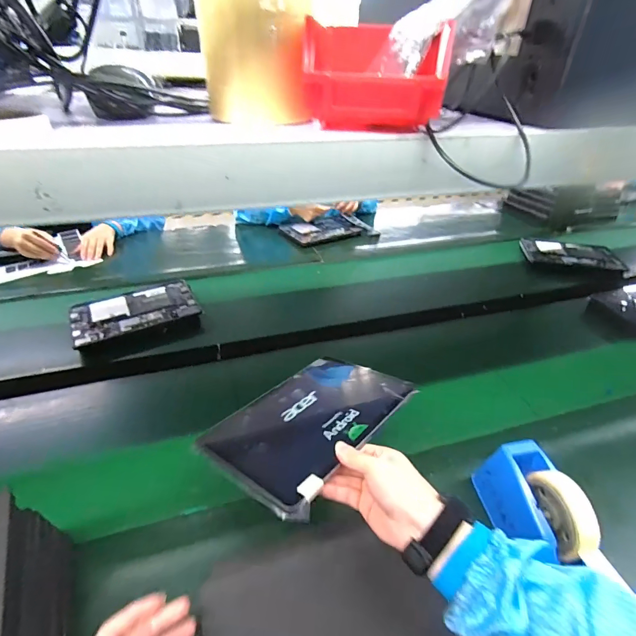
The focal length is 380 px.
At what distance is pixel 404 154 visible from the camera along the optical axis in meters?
0.306

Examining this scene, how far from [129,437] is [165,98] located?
0.560 m

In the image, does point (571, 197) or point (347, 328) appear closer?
point (347, 328)

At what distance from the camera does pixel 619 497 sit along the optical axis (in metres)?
0.565

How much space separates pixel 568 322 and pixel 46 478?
1.162m

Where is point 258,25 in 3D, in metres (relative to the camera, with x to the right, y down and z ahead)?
(-0.046, -0.223, 0.289)

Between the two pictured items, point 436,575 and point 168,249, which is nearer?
point 436,575

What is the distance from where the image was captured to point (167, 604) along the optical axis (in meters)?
0.354

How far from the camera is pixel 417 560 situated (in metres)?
0.316

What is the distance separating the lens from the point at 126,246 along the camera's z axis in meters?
1.226

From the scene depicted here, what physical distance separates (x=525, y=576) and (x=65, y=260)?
46.42 inches

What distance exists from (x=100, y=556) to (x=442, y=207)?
5.447ft

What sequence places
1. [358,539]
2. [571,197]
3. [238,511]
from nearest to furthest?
[358,539]
[238,511]
[571,197]

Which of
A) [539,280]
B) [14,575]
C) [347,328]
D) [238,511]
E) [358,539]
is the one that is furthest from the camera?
[539,280]

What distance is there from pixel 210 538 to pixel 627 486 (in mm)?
609

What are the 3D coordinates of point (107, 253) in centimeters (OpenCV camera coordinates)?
(-60.7, -18.5, 109.0)

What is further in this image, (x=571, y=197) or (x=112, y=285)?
(x=571, y=197)

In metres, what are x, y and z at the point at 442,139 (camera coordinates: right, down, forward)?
(0.098, -0.140, 0.299)

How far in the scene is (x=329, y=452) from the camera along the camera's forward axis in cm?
41.3

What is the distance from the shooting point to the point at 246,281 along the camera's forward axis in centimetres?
100.4

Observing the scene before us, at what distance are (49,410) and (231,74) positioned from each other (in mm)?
649

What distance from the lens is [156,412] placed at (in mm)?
693

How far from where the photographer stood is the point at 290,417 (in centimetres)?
47.6
